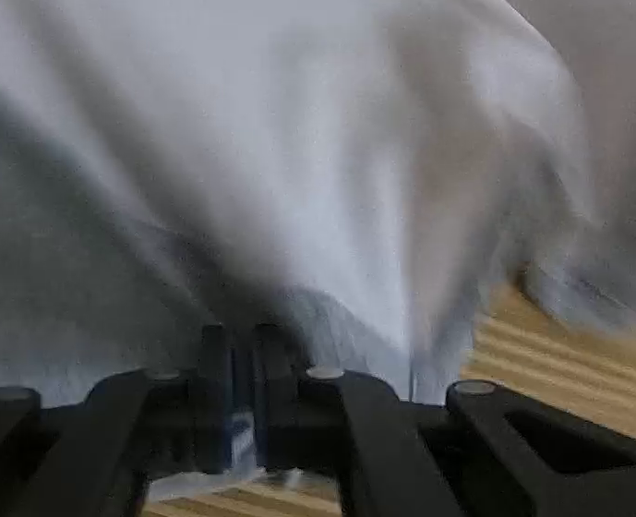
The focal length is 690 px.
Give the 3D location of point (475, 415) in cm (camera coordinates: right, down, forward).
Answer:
(2.2, 2.1, 9.1)

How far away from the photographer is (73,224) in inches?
5.51

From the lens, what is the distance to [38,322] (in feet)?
0.450

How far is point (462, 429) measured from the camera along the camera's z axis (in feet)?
0.303

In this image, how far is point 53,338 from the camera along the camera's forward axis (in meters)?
0.138

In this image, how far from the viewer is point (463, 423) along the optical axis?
92mm

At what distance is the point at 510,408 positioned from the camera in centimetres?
9.4

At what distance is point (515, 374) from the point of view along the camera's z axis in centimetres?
18.1

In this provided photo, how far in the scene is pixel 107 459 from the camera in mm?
77

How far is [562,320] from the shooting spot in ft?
0.638
